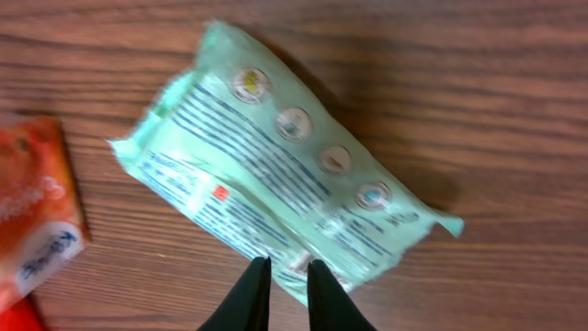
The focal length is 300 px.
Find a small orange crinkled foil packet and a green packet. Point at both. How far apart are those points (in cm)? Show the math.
Small orange crinkled foil packet: at (43, 233), depth ≈ 13.9 cm
Green packet: at (237, 147), depth ≈ 11.0 cm
Gap in the image plane ≈ 10.5 cm
Depth gap = 13.9 - 11.0 = 2.9 cm
Total distance = √(gap in the image plane² + depth gap²) = √(10.5² + 2.9²) = 10.9 cm
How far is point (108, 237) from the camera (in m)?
0.165
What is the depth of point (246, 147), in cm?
10.9
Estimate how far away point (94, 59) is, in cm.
12.7
